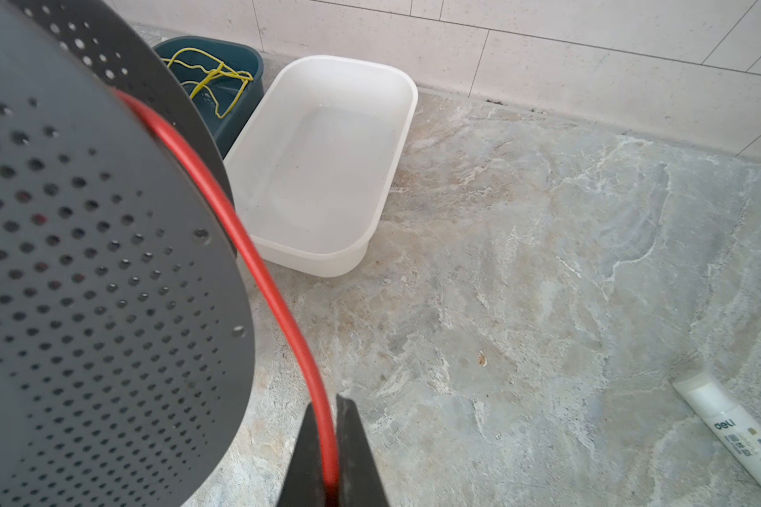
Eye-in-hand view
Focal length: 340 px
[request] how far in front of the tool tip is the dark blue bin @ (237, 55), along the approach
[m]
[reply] 0.417 metres
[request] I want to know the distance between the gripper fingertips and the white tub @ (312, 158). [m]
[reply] 0.344 metres
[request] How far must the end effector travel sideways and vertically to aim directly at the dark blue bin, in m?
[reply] left: 0.116 metres; up: 0.075 metres
